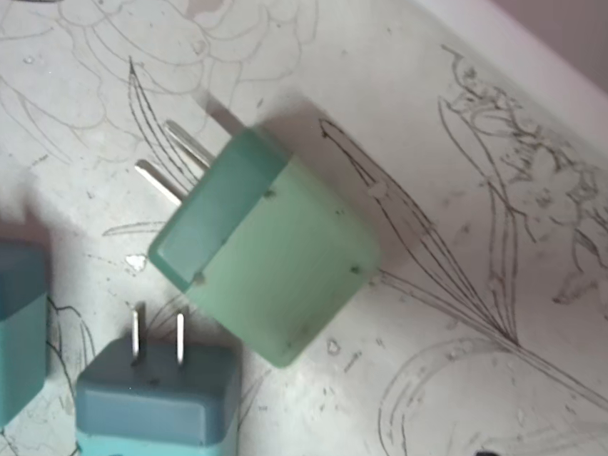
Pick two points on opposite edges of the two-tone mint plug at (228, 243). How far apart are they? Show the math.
Real span ≈ 4.1 cm
Edges: (183, 293), (302, 163)
Span in the image = √((302 - 183)² + (293 - 163)²) = 176 px
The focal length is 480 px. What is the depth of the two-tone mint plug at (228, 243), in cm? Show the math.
Depth = focal length × real span / span in the image = 480 × 4.1 / 176 = 11.2 cm
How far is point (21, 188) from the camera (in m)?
0.145
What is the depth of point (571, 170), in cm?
13.1
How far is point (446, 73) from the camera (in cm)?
13.0
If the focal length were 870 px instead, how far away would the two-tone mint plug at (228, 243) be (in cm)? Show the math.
Depth = focal length × real span / span in the image = 870 × 4.1 / 176 = 20.3 cm
